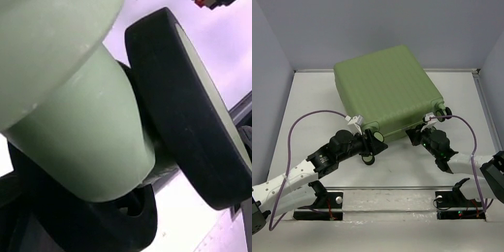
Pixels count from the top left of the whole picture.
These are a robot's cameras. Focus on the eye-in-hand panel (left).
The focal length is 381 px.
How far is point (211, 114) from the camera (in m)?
0.087
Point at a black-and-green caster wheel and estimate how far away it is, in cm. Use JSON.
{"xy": [188, 106], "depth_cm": 8.6}
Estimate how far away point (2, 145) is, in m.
0.277
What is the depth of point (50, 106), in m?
0.067
